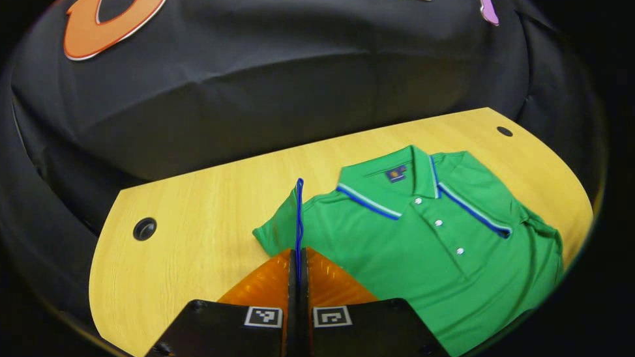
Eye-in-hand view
Prompt: Checking: how far is the green polo shirt located at [420, 254] from my camera right now?
Response: 19.2 centimeters

Prompt: Who is nearer to the camera, the point at [441, 142] or the wooden desk located at [193, 234]?
Response: The wooden desk located at [193, 234]

Prompt: Is the point at [472, 173] less than 57 centimeters out from the lens? (yes/no)
Response: Yes

Prompt: What's the depth to the point at [240, 25]?
Response: 21.4 centimeters

Prompt: How far away does the point at [478, 167] sit from the point where this was shot?
Response: 28.1 centimeters

Prompt: Can you tell how far the point at [266, 299] is from the camera?
Response: 8.1 centimeters

Prompt: distance from camera to the point at [132, 198]?
Response: 29.5 centimeters

